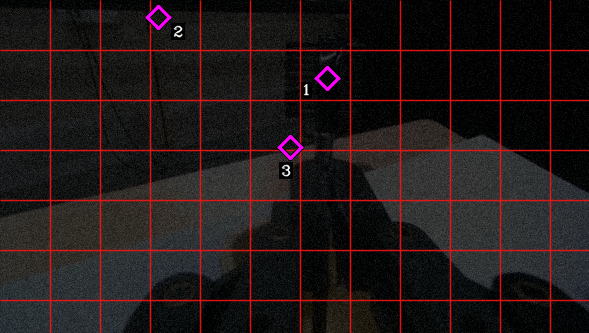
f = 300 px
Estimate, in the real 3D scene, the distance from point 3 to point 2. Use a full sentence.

From point 3 to point 2 it is 32.5 inches.

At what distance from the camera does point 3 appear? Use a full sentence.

Relative to the camera, point 3 sits at a depth of 63.5 inches.

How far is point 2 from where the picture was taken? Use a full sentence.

The camera's distance to point 2 comes out to 44.3 inches.

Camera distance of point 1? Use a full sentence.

The distance between the lens and point 1 is 3.9 inches.

